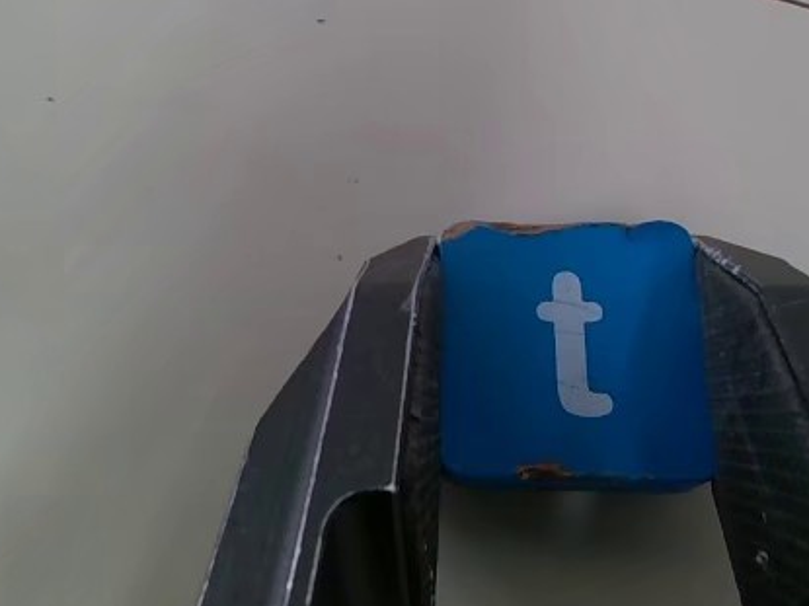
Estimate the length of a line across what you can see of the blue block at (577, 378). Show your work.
Actual size: about 3.3 cm
Edges: (576, 227), (579, 488)
Size in pixels = sqrt((579 - 576)^2 + (488 - 227)^2) = 261 px
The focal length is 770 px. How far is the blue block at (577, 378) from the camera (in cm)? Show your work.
Distance = focal length * actual size / size in pixels = 770 * 3.3 / 261 = 9.7 cm
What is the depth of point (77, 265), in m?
0.105
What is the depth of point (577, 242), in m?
0.100
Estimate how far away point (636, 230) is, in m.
0.102
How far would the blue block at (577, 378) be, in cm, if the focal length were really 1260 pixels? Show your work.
Distance = focal length * actual size / size in pixels = 1260 * 3.3 / 261 = 15.9 cm
